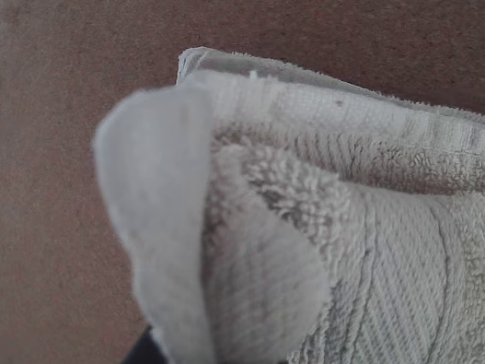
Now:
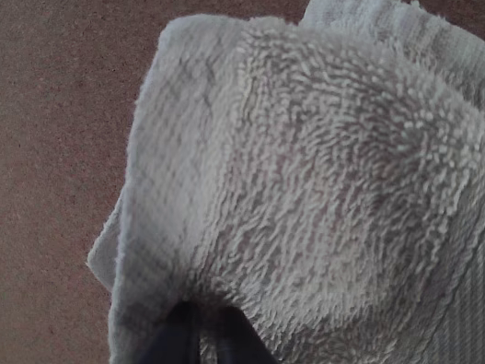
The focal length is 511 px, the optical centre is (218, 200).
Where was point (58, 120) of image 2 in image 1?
[58, 133]
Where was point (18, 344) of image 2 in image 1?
[40, 304]
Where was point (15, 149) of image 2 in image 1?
[33, 158]
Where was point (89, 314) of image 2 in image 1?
[83, 263]
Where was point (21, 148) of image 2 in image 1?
[37, 157]
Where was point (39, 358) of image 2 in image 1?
[54, 312]
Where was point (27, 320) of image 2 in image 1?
[45, 282]
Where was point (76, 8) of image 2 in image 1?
[64, 58]
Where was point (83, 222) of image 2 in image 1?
[76, 198]
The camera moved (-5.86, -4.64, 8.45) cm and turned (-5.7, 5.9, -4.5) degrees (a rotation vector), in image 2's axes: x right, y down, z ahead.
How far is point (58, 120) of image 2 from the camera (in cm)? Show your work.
In image 1: (58, 133)
Lens distortion: too large to triangulate
Depth by eye ≈ 19.7 cm
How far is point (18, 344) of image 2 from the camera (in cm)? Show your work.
In image 1: (40, 304)
Lens distortion: too large to triangulate
Depth by eye ≈ 24.1 cm
